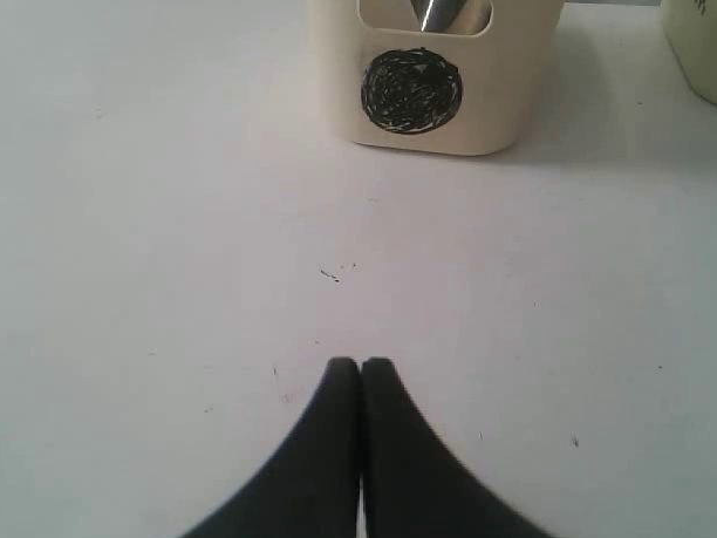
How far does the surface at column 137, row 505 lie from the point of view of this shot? 9.3 in
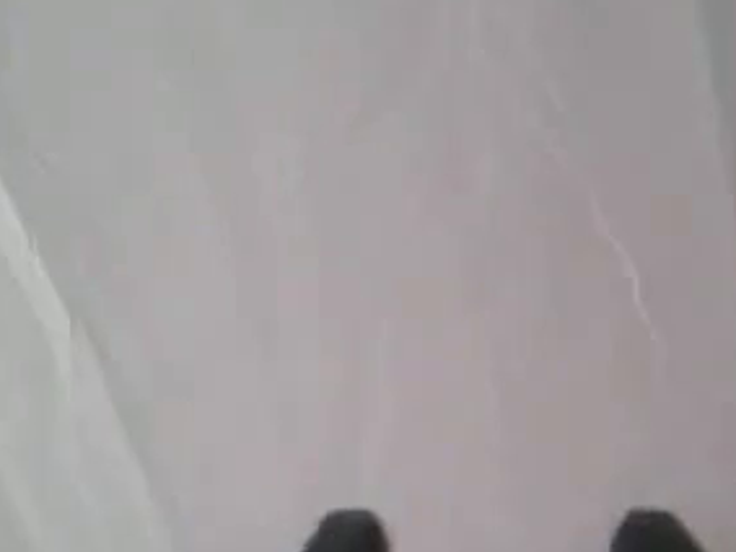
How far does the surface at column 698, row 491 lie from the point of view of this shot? 21.9 in
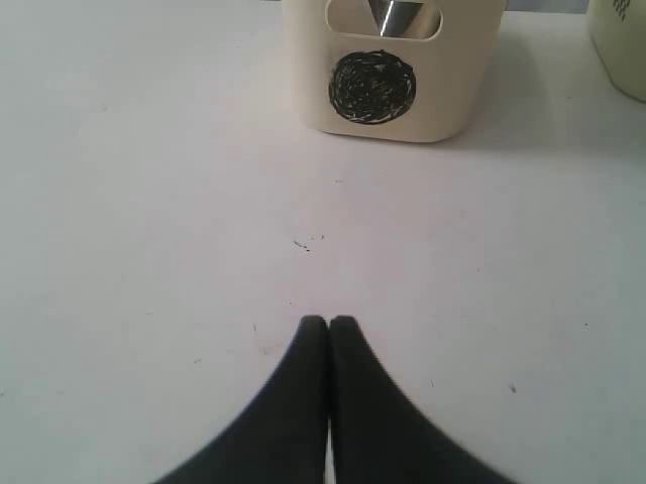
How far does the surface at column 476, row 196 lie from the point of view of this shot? 14.8 in
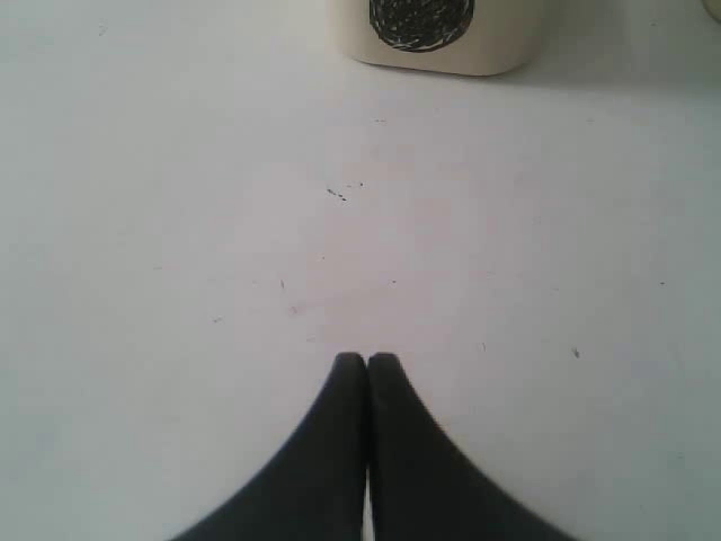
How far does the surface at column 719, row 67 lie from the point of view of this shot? 16.5 in
